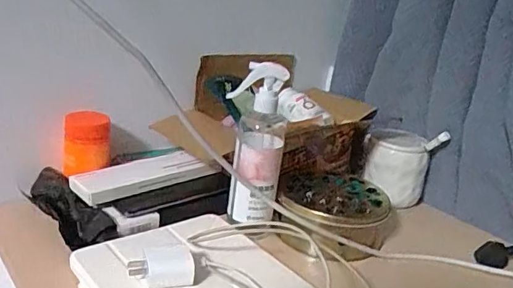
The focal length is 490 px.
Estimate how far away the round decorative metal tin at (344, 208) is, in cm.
61.0
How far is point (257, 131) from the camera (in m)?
0.525
